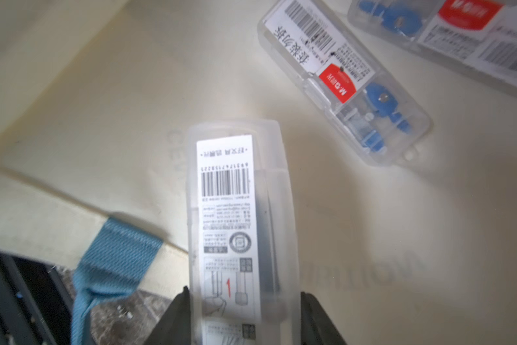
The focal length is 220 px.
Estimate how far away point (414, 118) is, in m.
0.14
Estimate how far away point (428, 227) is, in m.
0.15
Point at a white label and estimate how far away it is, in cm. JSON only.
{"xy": [227, 209], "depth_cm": 8.7}
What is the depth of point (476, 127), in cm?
14.3
